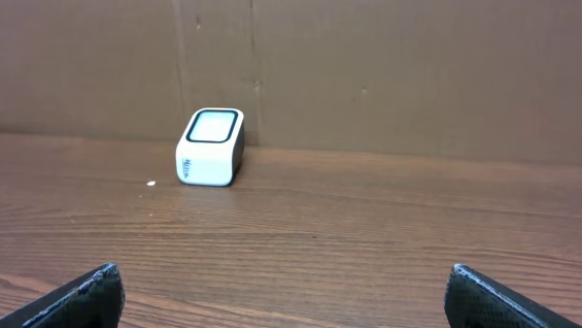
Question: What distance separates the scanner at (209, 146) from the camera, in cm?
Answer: Depth: 50.3 cm.

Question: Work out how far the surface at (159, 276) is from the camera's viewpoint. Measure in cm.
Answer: Maybe 34.7 cm.

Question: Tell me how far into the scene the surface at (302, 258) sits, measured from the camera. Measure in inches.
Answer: 14.7 in.

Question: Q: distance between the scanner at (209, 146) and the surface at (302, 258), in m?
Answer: Around 0.229 m, point to point.

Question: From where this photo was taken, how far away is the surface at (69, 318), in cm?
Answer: 7.2 cm from the camera.

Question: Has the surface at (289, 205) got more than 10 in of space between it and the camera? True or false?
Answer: true

